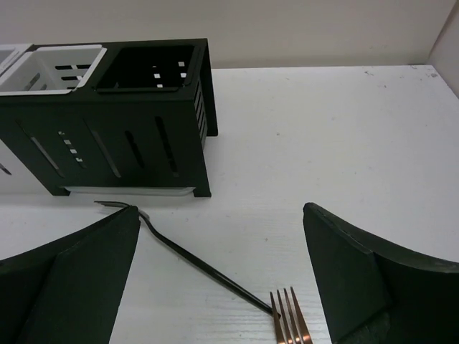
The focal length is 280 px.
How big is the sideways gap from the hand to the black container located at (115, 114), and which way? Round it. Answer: 0.09 metres to the left
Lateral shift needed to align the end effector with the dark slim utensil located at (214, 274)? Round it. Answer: 0.01 metres to the left
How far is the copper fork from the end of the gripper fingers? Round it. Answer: 0.14 metres
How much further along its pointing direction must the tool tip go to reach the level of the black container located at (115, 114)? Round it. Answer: 0.11 metres
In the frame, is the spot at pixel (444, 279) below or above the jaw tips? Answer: below
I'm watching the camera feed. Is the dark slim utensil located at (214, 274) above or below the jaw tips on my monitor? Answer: below
